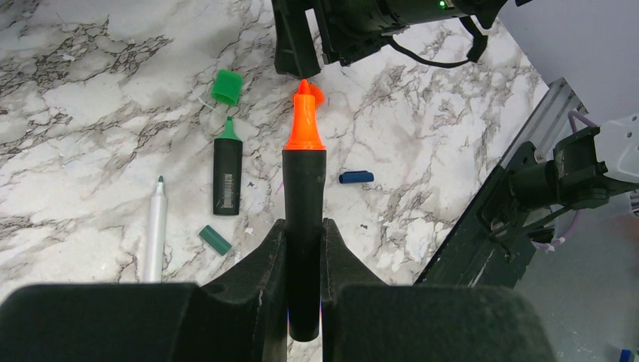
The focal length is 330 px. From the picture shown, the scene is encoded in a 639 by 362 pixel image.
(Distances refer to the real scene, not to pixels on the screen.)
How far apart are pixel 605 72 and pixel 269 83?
0.630 meters

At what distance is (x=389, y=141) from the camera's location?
423 millimetres

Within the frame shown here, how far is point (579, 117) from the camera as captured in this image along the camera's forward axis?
63.6 cm

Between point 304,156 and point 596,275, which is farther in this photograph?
point 596,275

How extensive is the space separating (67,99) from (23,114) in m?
0.032

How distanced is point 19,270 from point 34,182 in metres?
0.068

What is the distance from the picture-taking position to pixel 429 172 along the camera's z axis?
440 mm

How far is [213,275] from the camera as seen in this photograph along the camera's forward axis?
0.296m

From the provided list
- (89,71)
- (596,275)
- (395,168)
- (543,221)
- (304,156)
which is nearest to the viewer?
(304,156)

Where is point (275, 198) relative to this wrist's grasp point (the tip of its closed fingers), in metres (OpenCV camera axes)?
(-0.042, -0.004, 0.189)

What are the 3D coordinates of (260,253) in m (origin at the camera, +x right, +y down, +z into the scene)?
(-0.019, 0.021, 0.102)

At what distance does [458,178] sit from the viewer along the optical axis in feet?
1.515

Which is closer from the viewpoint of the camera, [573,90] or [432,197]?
[432,197]

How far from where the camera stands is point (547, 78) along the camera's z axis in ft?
2.159

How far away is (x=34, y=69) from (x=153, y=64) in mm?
92

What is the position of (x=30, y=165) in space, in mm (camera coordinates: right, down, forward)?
(-233, -15, 257)

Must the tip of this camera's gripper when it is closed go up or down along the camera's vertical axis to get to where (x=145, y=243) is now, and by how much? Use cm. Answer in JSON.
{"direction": "down", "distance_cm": 3.1}

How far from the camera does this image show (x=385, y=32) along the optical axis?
0.249 metres

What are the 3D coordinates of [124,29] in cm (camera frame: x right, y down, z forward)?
(-19.2, -15.1, 31.4)

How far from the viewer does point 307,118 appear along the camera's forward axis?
0.121m

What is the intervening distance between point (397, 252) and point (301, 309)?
0.932ft

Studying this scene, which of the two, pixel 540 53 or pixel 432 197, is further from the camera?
pixel 540 53

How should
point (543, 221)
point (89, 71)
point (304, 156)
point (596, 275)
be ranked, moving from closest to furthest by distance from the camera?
point (304, 156), point (89, 71), point (543, 221), point (596, 275)

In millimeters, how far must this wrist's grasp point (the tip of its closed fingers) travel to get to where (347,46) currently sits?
183

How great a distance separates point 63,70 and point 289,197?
0.289 m

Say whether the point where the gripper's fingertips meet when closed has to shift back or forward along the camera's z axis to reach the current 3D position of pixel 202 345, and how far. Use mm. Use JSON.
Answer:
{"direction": "back", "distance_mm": 106}

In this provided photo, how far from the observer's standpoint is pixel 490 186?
0.486m
